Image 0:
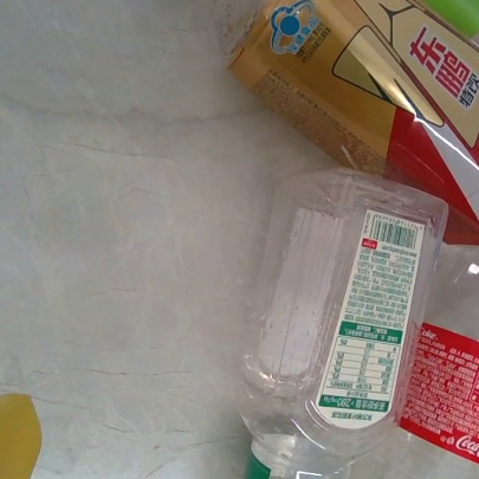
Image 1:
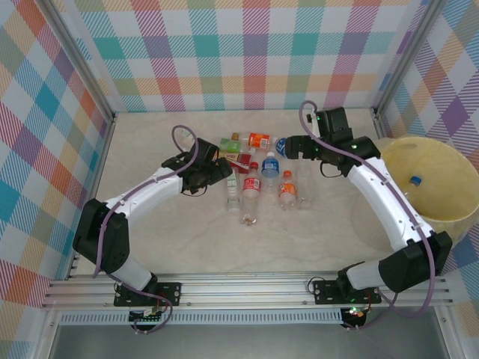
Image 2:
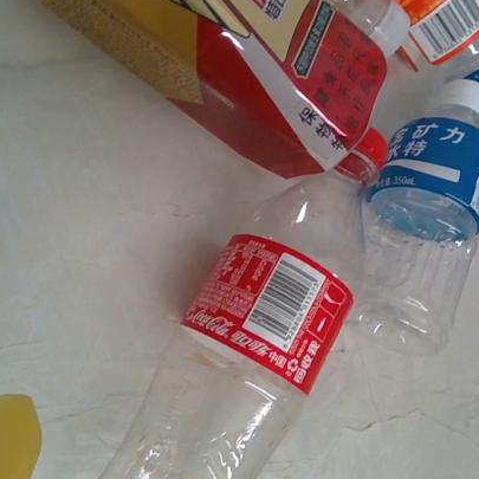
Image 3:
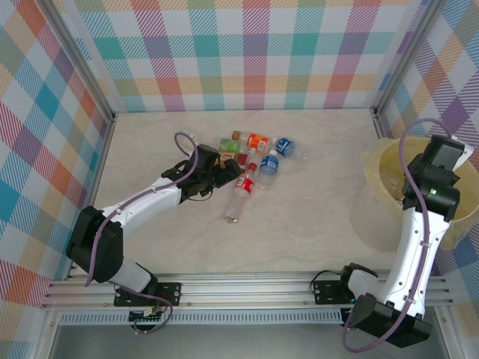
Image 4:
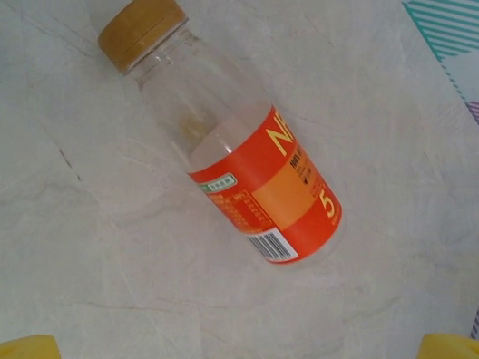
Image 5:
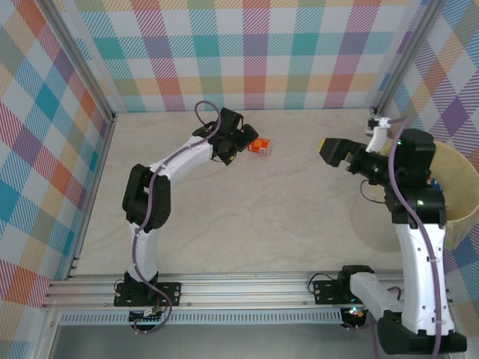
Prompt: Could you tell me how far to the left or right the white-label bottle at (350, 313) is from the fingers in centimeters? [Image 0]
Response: 2.8 centimetres to the right

